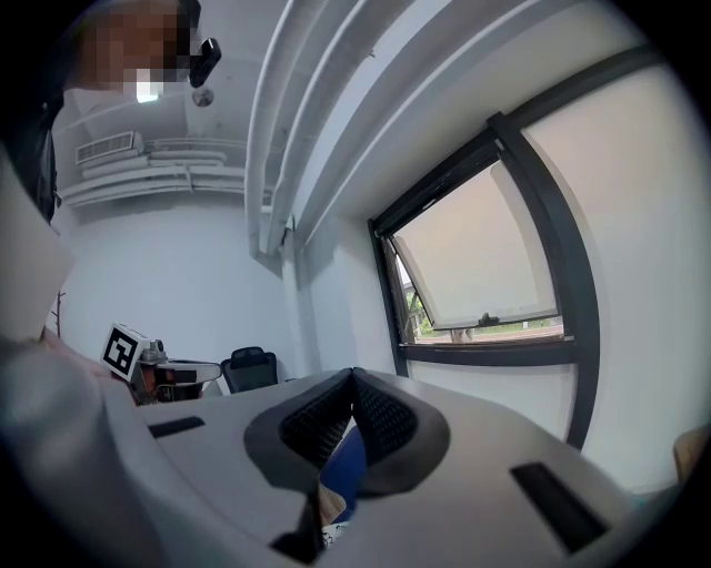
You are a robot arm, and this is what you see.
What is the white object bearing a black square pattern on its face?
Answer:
A cube with a printed marker
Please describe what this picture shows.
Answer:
The picture is a fisheye view from a gripper holding a blue item between its black textured fingers, in a white room with exposed ceiling pipes, a partly open window, and a person whose face is pixelated at the upper left.
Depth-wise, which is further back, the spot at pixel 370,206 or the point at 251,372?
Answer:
point at 251,372
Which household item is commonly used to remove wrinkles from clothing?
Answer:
An iron
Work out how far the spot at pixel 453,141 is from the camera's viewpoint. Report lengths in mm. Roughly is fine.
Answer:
524
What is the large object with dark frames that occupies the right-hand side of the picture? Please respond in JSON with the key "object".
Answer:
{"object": "window"}
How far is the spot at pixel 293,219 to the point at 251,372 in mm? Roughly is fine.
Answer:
1373
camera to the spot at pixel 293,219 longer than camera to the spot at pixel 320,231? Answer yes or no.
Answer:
yes
